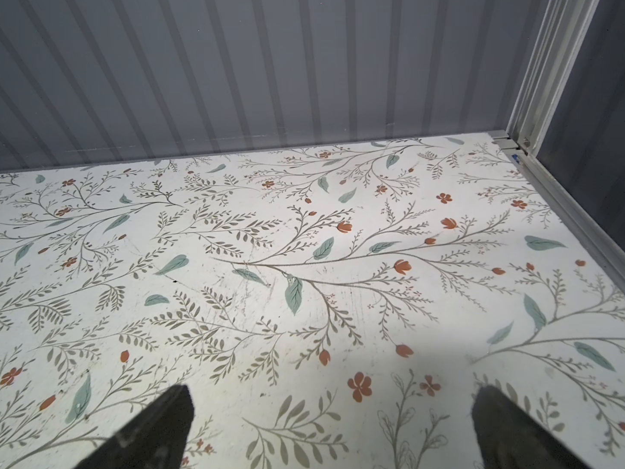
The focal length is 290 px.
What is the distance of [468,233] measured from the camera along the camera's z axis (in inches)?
10.76

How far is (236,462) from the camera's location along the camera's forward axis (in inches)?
6.86

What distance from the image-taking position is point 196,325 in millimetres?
245

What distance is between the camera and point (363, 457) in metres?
0.165

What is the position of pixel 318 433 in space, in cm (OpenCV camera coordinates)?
(0.4, 11.5, 17.8)

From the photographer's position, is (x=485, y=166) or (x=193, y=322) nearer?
(x=193, y=322)

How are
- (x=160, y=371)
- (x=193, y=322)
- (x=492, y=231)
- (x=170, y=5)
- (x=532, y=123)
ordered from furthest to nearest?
(x=532, y=123) > (x=170, y=5) > (x=492, y=231) > (x=193, y=322) > (x=160, y=371)

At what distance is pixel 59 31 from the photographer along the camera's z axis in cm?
39.8

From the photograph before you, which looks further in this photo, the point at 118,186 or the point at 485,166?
the point at 118,186

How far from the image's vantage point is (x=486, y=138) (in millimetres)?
392

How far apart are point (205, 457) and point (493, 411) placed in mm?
169

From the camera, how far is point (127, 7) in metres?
0.374

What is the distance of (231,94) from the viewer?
1.422 ft

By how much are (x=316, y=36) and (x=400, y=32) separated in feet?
0.355

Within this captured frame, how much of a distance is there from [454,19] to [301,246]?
13.00 inches

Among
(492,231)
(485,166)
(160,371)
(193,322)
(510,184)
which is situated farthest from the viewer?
(485,166)

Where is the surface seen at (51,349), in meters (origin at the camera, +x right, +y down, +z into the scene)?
(-0.208, 0.087, 0.248)

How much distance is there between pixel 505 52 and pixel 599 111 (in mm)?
135

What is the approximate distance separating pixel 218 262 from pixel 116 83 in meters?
0.326

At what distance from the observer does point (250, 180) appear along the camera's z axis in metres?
0.386

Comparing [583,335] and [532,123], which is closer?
[583,335]

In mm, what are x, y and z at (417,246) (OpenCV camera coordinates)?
(101, 11, 271)

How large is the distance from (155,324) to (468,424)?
242mm
